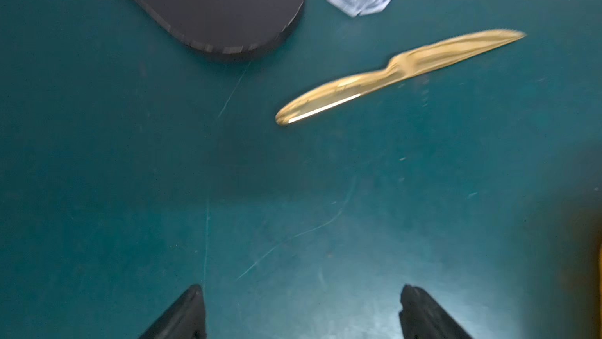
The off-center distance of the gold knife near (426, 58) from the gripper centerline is 4 inches right.
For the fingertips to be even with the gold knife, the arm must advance 6 inches.
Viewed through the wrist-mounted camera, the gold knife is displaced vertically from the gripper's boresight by 2 inches up.
